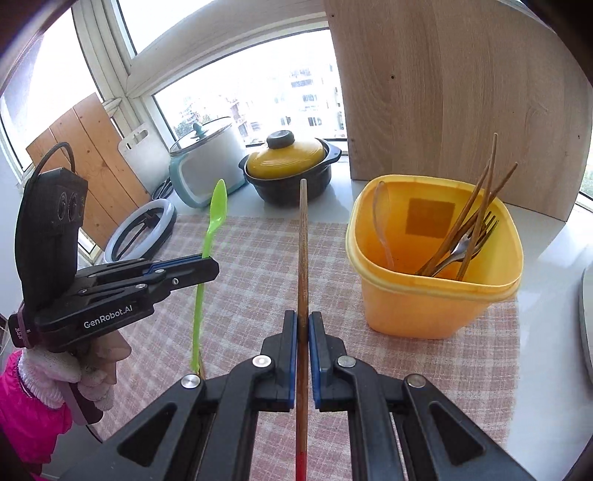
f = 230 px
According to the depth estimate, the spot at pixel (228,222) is 17.0 inches from the camera.
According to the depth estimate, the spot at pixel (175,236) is 17.9 inches from the camera.
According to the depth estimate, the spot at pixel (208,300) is 13.0 inches from the camera.
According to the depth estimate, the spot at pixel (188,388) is 2.4 inches from the camera.
